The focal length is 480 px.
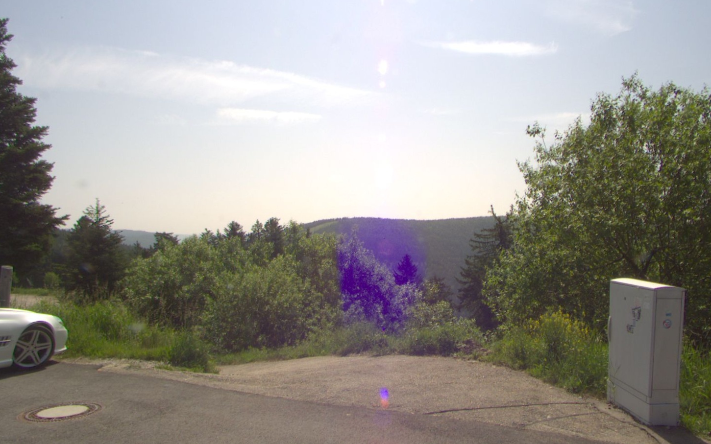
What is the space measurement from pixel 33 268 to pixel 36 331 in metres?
13.8

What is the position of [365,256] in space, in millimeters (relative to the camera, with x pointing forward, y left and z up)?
(19170, -446, -1349)

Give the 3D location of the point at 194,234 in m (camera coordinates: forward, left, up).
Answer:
(25.01, 8.15, -0.63)

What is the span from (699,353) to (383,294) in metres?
14.0

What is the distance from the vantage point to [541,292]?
36.9ft

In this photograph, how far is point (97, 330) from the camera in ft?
29.9

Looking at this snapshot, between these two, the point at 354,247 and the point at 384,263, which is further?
the point at 384,263

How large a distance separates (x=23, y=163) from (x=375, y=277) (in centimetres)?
1338

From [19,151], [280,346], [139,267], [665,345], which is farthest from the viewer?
[139,267]

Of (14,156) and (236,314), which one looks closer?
(236,314)

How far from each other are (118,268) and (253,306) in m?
17.2

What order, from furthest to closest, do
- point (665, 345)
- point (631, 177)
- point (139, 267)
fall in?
1. point (139, 267)
2. point (631, 177)
3. point (665, 345)

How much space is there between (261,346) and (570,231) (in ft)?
30.7

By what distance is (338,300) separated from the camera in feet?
57.7

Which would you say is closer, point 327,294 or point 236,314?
point 236,314

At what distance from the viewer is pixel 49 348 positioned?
289 inches

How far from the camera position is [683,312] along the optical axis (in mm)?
4379

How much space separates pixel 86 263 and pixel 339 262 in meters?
17.8

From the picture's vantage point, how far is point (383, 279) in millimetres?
19953

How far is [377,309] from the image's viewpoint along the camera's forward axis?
1778 cm

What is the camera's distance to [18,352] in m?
7.08

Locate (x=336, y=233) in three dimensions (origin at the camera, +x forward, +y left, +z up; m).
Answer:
(19.67, 0.75, -0.48)

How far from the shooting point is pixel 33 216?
1875cm
